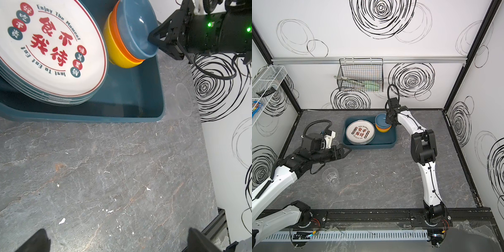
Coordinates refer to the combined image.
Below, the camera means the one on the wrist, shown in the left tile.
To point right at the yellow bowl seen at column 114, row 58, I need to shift 0.003 m left and 0.089 m up.
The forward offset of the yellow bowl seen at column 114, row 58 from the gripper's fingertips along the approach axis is 0.322 m.
